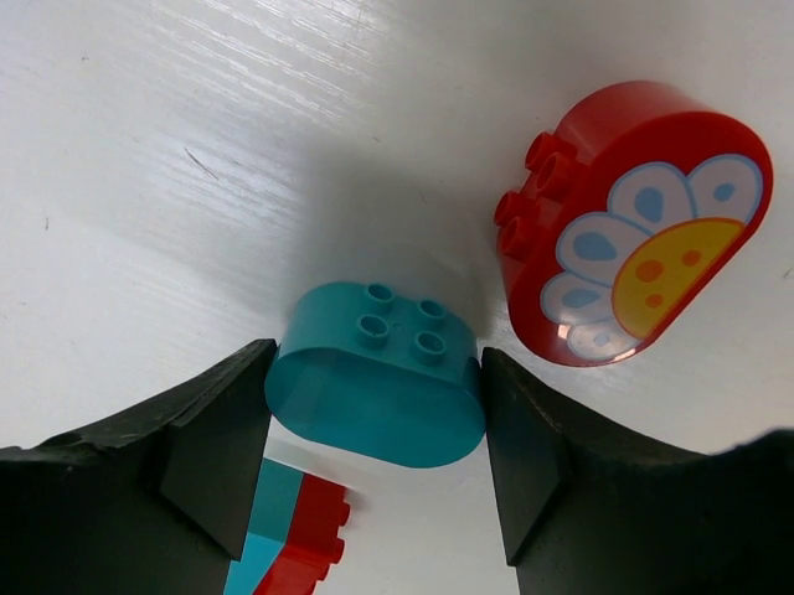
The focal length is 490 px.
Looking through the camera, which side of the rounded brick @ (375, 373) does the printed brick @ (633, 223) sit on, left or right?
right

If fog creeps into the image from the top edge, which of the rounded brick @ (375, 373) or the printed brick @ (633, 223) is swallowed first?
the printed brick

Which side of the printed brick @ (633, 223), left or right as the camera sees it, would you poke so that it slides farther from the rounded brick @ (375, 373)?
left

If y coordinates were measured upward from the bottom edge of the photo, which of the rounded brick @ (375, 373) or the printed brick @ (633, 223) would have the smaller y?
the rounded brick

